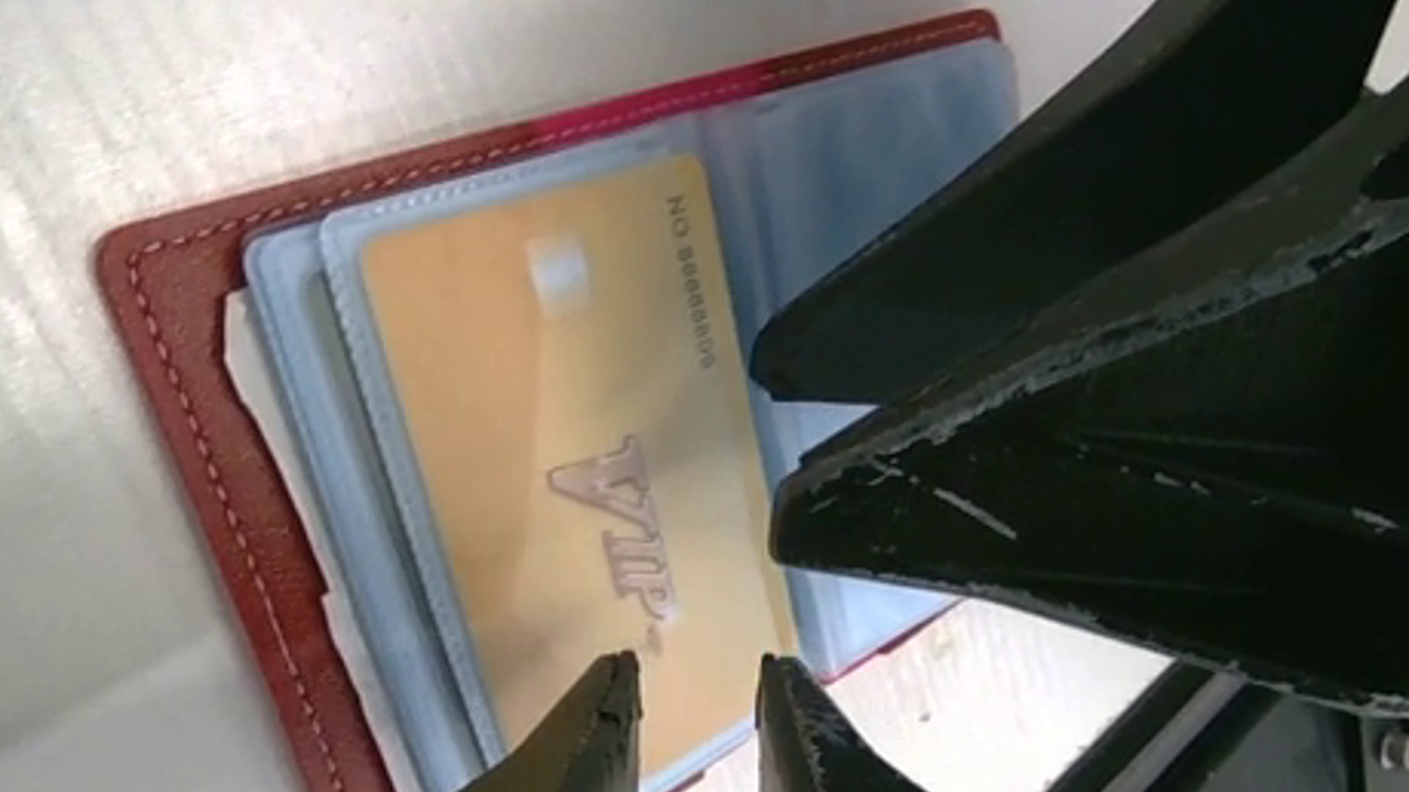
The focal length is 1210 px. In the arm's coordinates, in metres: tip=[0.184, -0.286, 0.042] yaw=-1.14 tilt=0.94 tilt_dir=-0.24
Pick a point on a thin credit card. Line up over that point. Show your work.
Thin credit card: pixel (560, 342)
Where the gripper would land: (567, 635)
Offset right in the picture: about -0.001 m
Offset up in the picture: about 0.040 m
Picture right, in the arm's axes = (cos(yaw), sin(yaw)) = (cos(-1.14), sin(-1.14)) = (0.418, -0.909)
Picture up, in the arm's axes = (-sin(yaw), cos(yaw)) = (0.909, 0.418)
Move = offset right * picture right + offset up * picture up = -0.001 * (0.418, -0.909) + 0.040 * (0.909, 0.418) = (0.036, 0.018) m
Goal = tip + move = (0.184, -0.286) + (0.036, 0.018) = (0.220, -0.268) m
Distance to move = sqrt(0.036^2 + 0.018^2) = 0.040 m
Lined up already (within 0.02 m)? 0.040 >= 0.02, so no
